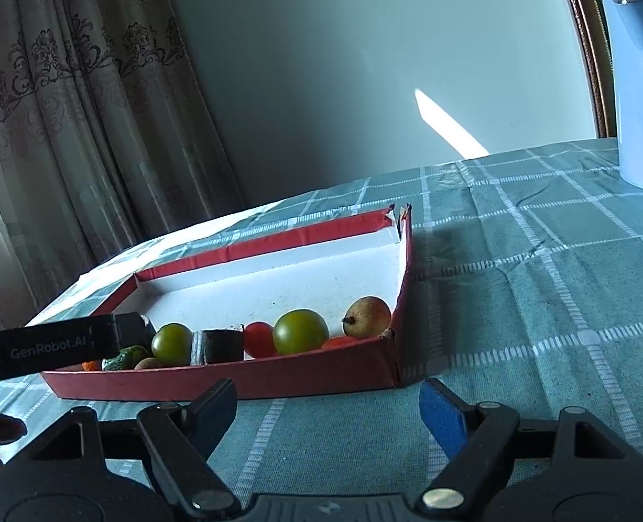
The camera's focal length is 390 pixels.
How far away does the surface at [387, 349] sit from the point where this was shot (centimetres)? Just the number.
18.9
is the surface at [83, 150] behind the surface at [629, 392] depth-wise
yes
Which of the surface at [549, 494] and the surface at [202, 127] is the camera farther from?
surface at [202, 127]
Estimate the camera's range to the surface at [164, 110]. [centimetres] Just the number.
118.9
